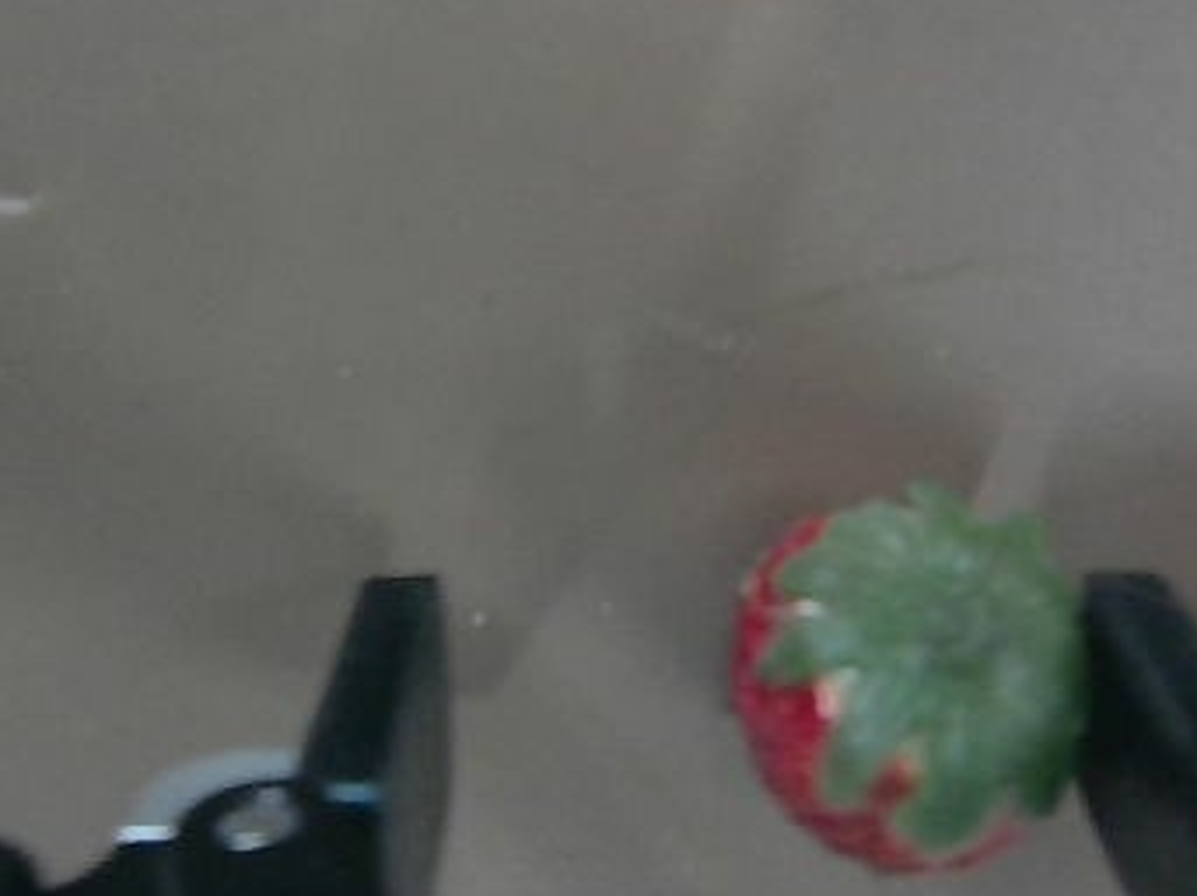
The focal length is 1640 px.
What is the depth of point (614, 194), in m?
0.135
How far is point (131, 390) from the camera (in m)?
0.138
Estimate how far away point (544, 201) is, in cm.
13.5
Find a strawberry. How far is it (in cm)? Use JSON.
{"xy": [908, 635], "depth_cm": 13.2}
